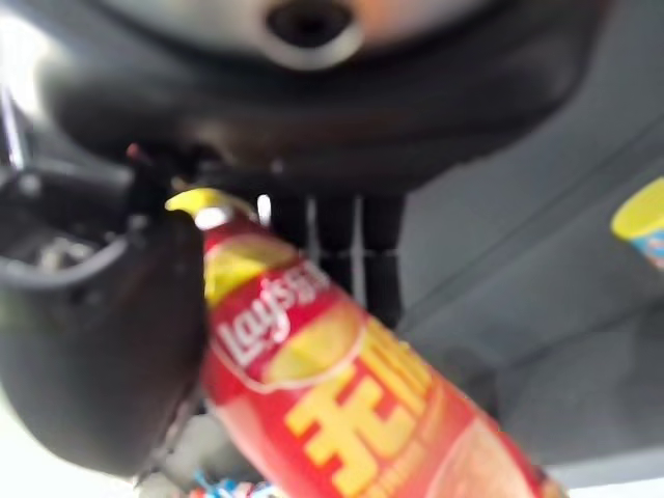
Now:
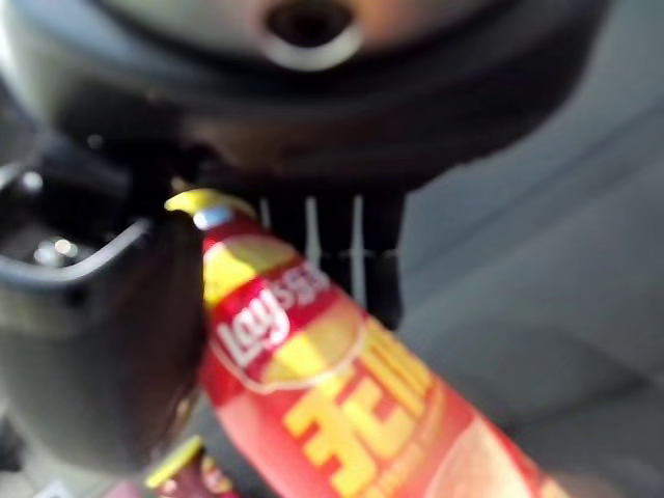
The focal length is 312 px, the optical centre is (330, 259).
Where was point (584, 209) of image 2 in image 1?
[601, 223]
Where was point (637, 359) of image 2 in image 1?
[647, 308]
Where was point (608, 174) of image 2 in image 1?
[615, 201]
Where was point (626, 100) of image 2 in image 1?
[622, 155]
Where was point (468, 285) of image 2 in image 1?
[526, 274]
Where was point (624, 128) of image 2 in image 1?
[623, 172]
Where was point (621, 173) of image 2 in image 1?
[624, 200]
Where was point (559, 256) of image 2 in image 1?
[587, 253]
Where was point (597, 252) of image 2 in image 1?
[613, 248]
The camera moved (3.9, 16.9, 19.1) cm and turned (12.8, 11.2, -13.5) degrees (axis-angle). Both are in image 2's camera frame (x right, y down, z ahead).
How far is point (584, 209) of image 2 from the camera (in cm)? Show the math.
Match in image 1: (601, 223)
Lens distortion: small
With the camera's turn undone = (601, 223) rotated by (-12.8, -11.2, 13.5) degrees = (506, 343)
Shift in y = 343 - 209 = 134 px
Pixels from centre = 343 - 259 = 84 px
Depth = (focal length * move down - pixels from centre * move ahead) / shift = (312 * 16.9 - 84 * 19.1) / 134 = (5272.8 - 1604.4) / 134 = 3668.4 / 134 = 27.4 cm
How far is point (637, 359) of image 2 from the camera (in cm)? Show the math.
Match in image 1: (647, 308)
Lens distortion: small
With the camera's turn undone = (647, 308) rotated by (-12.8, -11.2, 13.5) degrees = (537, 431)
Shift in x = 537 - 637 = -100 px
Pixels from centre = 537 - 330 = 207 px
Depth = (focal length * move right - pixels from centre * move ahead) / shift = (312 * 3.9 - 207 * 19.1) / (-100) = (1216.8 - 3953.7) / (-100) = -2736.9 / (-100) = 27.4 cm
